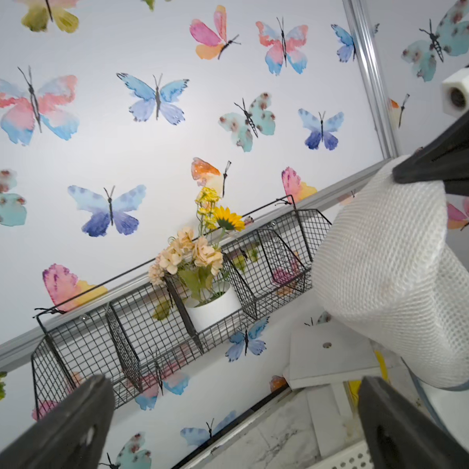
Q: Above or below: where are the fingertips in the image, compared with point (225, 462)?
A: above
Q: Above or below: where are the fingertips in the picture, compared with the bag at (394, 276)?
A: below
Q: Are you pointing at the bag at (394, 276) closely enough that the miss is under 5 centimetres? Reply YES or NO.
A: NO
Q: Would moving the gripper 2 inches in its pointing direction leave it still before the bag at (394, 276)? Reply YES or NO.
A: YES
